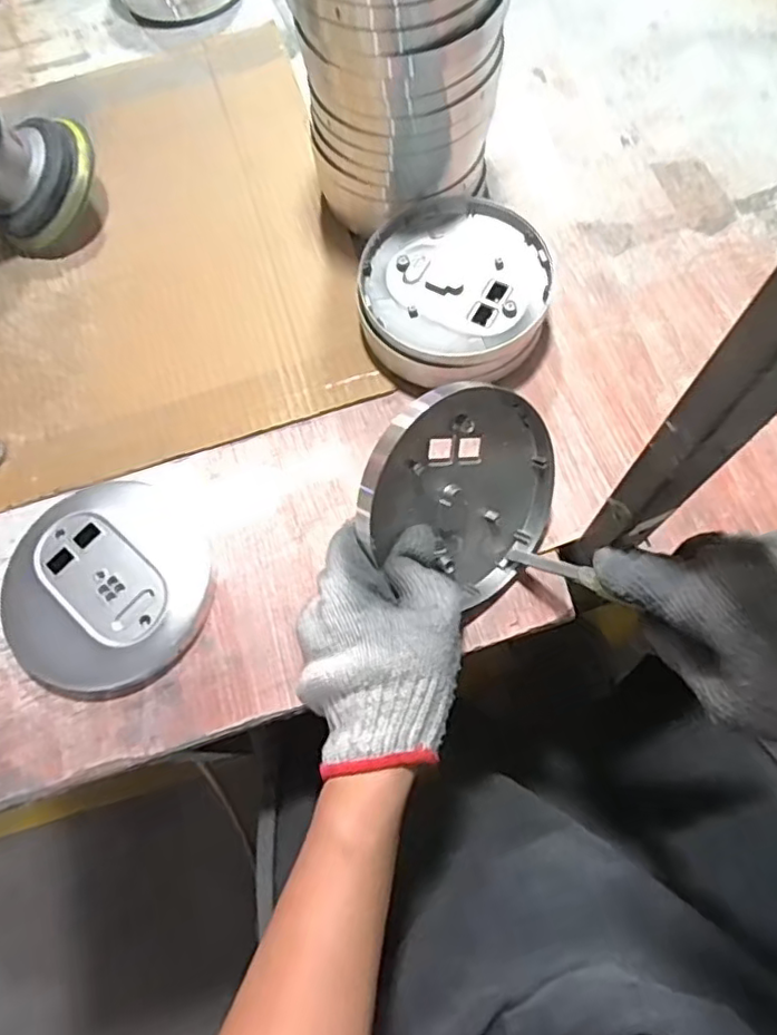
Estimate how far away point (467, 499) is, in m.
0.38
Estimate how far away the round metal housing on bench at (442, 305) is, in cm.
48.8
